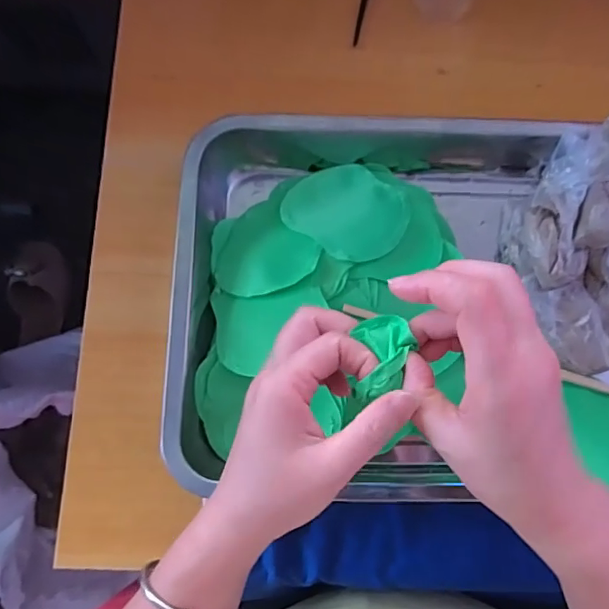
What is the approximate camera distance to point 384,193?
0.41 m

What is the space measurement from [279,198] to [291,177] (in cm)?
2.7

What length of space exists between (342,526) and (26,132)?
3.067 ft

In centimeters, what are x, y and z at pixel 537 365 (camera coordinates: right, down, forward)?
(10.1, 2.7, 21.6)

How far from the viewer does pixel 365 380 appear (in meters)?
0.26

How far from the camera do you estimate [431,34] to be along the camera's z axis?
477 millimetres

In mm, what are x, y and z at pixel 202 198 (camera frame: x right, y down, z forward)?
(-67, -70, 400)

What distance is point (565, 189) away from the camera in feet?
1.15

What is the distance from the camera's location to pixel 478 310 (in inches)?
8.37

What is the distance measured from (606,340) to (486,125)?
181 mm

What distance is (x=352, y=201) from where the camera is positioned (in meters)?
0.40

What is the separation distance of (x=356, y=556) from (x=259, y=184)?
11.21 inches

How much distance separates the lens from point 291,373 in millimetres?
250

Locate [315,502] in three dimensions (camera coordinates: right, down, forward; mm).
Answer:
(7, 97, 250)

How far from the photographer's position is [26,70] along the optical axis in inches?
39.54

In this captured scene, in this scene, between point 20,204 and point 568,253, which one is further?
point 20,204

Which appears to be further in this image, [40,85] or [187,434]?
[40,85]

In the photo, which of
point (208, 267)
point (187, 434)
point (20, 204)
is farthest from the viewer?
point (20, 204)

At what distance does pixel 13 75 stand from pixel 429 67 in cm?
80.8

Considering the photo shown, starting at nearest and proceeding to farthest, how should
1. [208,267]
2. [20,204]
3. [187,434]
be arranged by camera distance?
1. [187,434]
2. [208,267]
3. [20,204]

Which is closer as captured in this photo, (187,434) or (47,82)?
(187,434)

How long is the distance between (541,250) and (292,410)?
0.708ft

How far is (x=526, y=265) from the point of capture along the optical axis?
0.37 metres
